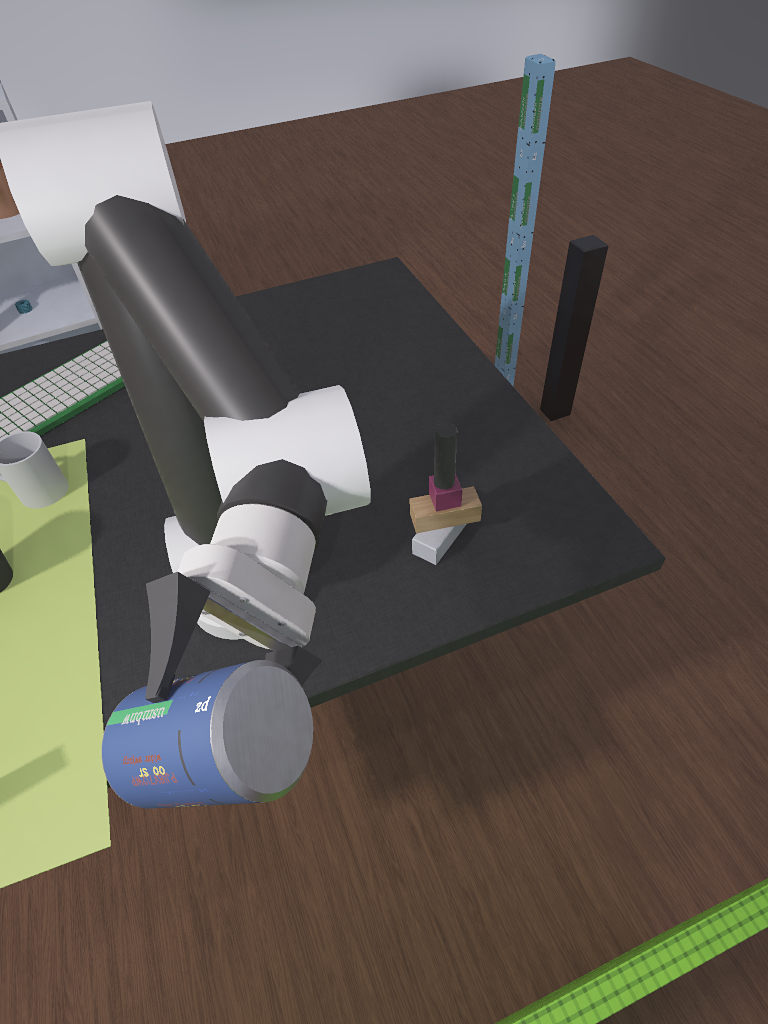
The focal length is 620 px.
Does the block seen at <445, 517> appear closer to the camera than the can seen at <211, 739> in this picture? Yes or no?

no

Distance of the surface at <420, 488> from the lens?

It's 0.884 m away.

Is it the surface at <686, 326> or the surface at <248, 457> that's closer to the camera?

I'd say the surface at <248, 457>.

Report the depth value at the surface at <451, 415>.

I'd say 0.983 m.

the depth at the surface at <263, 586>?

That's 0.406 m.

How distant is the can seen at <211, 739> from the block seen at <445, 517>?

Roughly 0.502 m.

